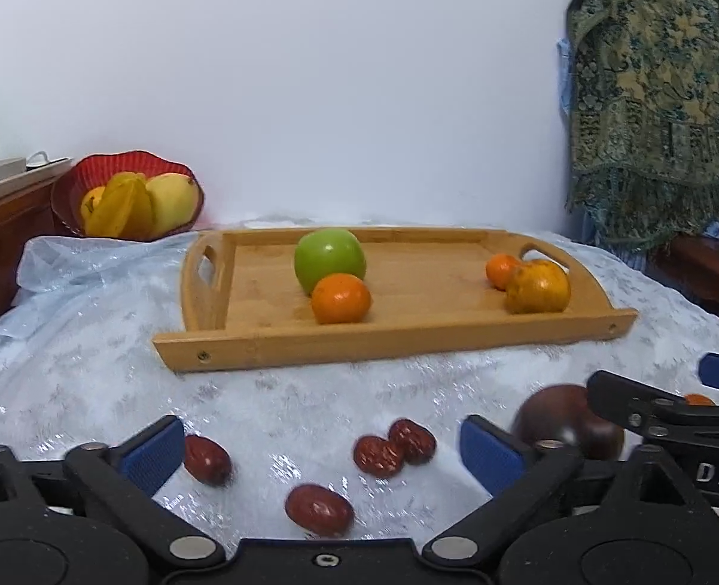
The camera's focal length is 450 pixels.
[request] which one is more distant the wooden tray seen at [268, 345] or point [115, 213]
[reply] point [115, 213]
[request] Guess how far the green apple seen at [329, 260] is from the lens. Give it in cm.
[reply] approx. 34.9 cm
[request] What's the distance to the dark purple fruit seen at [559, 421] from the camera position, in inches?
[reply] approx. 7.9 in
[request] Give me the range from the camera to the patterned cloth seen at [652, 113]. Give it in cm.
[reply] approx. 71.0 cm
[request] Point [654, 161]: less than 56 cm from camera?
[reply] no
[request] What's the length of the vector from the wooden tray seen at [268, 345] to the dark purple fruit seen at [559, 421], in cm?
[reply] approx. 17.6 cm
